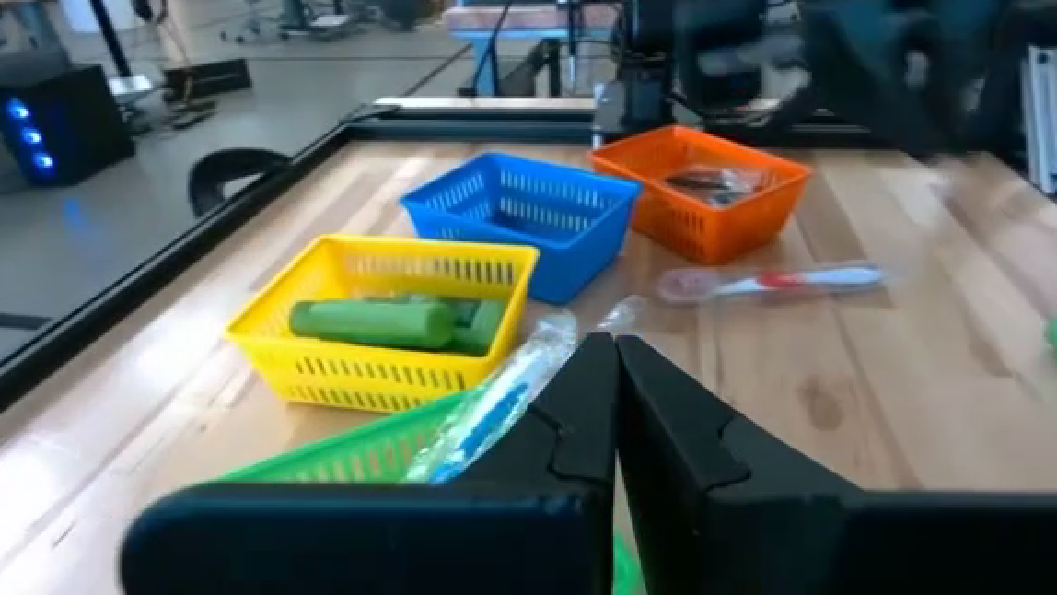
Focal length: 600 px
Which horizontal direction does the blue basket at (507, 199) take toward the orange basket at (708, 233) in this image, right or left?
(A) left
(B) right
B
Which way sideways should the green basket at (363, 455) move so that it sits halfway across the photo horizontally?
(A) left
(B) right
B
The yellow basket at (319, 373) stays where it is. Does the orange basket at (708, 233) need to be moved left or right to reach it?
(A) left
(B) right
A
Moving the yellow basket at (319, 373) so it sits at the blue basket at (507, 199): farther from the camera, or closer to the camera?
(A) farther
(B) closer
A
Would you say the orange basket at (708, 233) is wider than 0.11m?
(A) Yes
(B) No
A
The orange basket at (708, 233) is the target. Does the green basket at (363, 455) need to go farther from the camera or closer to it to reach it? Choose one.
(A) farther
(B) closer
A
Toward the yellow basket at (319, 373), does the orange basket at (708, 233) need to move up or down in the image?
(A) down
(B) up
A
